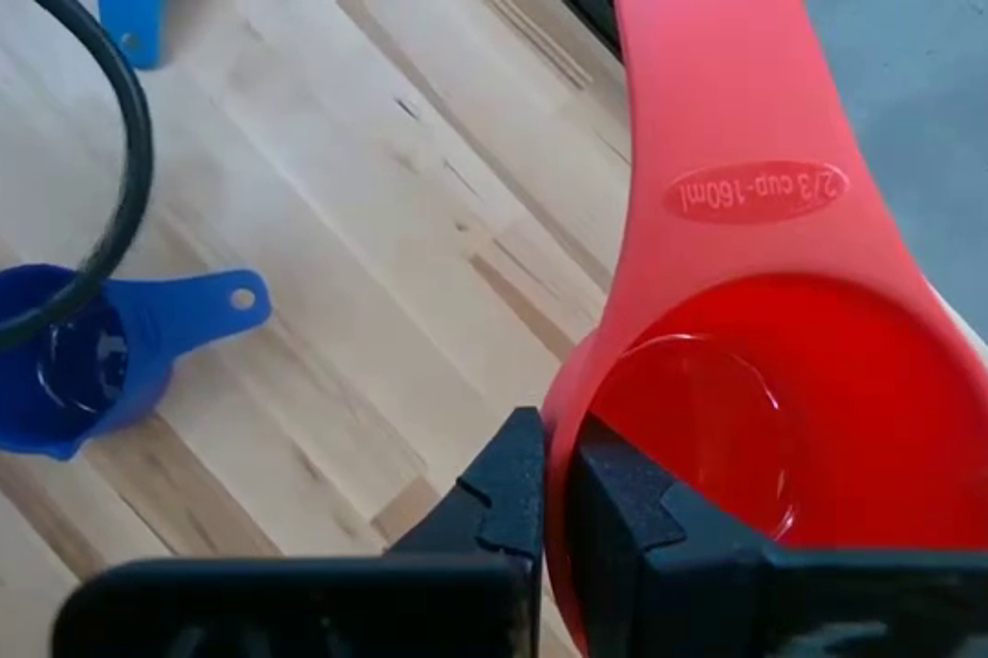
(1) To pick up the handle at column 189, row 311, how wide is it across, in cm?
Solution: 3.3 centimetres
